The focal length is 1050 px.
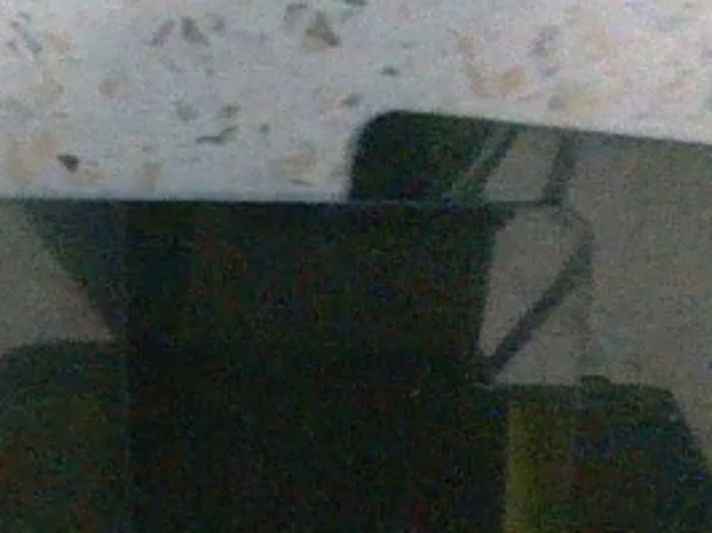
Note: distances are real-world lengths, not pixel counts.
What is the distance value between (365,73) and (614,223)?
22 millimetres

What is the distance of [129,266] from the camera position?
78mm

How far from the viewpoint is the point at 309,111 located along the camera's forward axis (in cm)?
7.9

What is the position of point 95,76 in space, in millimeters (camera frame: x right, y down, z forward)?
(-19, -14, 78)

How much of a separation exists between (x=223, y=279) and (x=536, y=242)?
2.4 centimetres

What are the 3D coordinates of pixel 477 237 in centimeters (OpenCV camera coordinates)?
(0.9, -0.2, 8.0)

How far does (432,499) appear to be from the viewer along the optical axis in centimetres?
8.3

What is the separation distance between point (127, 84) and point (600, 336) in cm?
4.1

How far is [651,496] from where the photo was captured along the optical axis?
8.6cm

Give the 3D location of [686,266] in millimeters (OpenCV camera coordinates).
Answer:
(25, 0, 83)

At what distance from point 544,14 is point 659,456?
0.035m

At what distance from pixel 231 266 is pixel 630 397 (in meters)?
0.033

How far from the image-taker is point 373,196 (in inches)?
3.18

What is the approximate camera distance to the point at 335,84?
7.9cm

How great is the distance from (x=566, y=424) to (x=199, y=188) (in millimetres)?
34

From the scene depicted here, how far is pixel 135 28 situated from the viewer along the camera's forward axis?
3.05 inches

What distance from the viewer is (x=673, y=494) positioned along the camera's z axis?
3.38 inches

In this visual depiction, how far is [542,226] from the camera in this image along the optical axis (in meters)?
0.081
